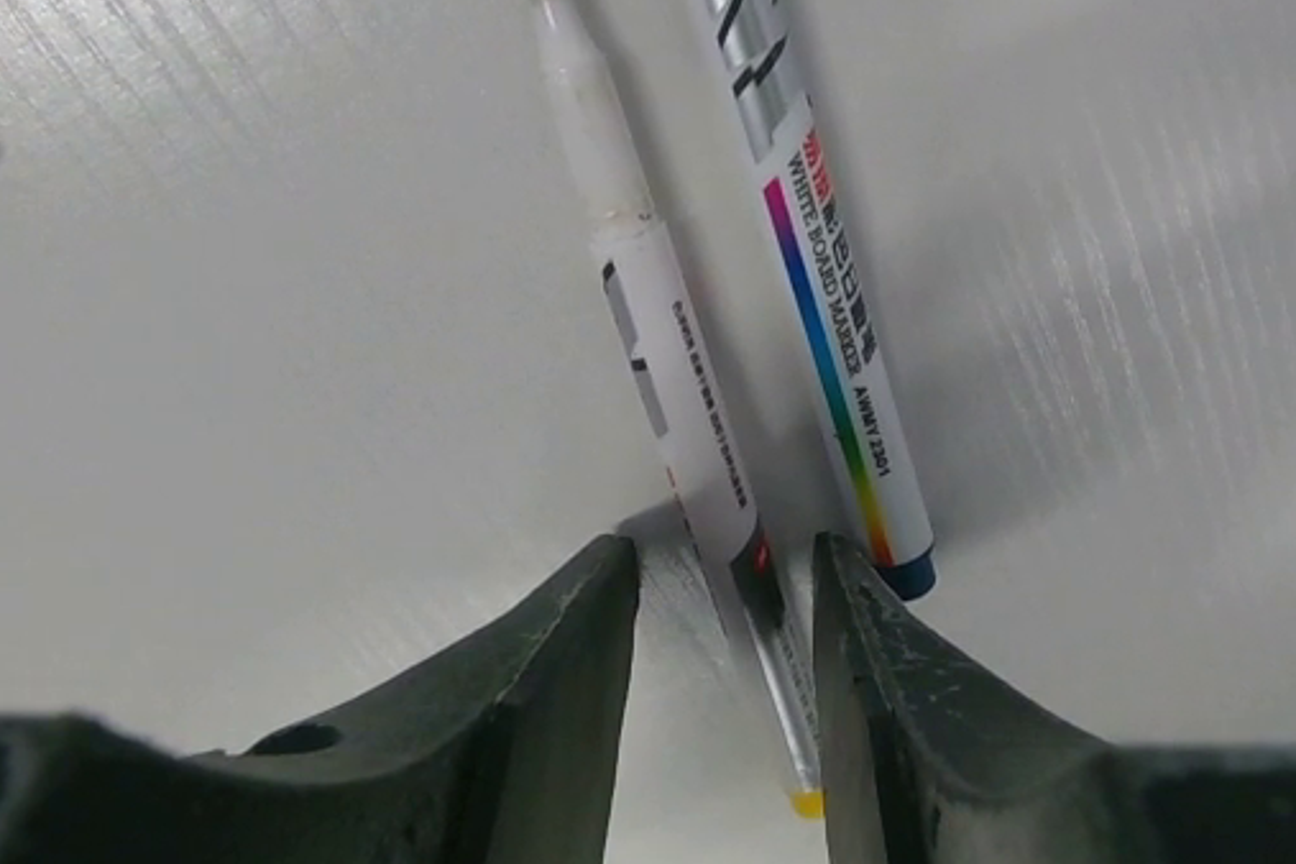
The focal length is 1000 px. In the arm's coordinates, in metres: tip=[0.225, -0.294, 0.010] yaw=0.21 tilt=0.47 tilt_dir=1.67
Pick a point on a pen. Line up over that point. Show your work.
Pen: at (671, 361)
Where the gripper would land: (769, 557)
Gap right in the image ≈ -0.014 m
Gap up in the image ≈ 0.033 m
Image right, in the arm's axes = (cos(yaw), sin(yaw)) = (cos(0.21), sin(0.21)) = (0.978, 0.208)
Image up, in the arm's axes = (-sin(yaw), cos(yaw)) = (-0.208, 0.978)
Move = gap right × image right + gap up × image up = -0.014 × (0.978, 0.208) + 0.033 × (-0.208, 0.978) = (-0.021, 0.029) m
New position = tip + move = (0.225, -0.294) + (-0.021, 0.029) = (0.204, -0.265) m
Length of the move = √((-0.021)² + 0.029²) = 0.036 m
Lined up before the move (within 0.02 m)? 0.036 ≥ 0.02, so no
